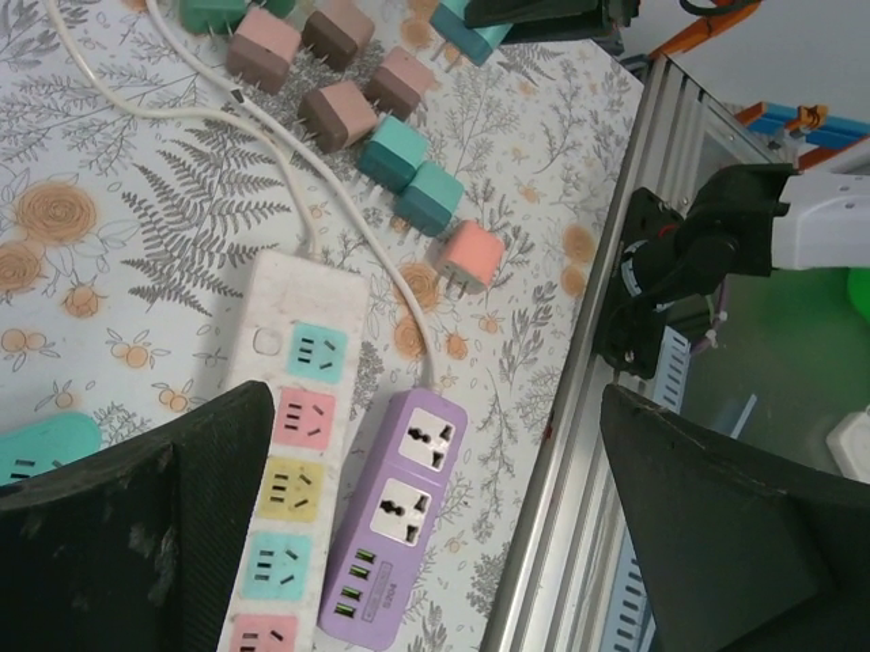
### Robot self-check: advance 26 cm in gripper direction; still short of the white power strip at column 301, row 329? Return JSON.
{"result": false}

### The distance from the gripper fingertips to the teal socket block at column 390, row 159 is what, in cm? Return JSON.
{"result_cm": 29.7}

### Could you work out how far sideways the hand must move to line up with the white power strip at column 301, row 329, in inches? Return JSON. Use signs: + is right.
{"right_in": -3.3}

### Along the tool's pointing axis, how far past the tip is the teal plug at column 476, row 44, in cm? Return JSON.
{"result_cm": 27.4}

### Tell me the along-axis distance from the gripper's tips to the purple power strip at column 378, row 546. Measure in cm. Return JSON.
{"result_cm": 2.5}

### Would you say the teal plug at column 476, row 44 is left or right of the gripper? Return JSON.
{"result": "right"}

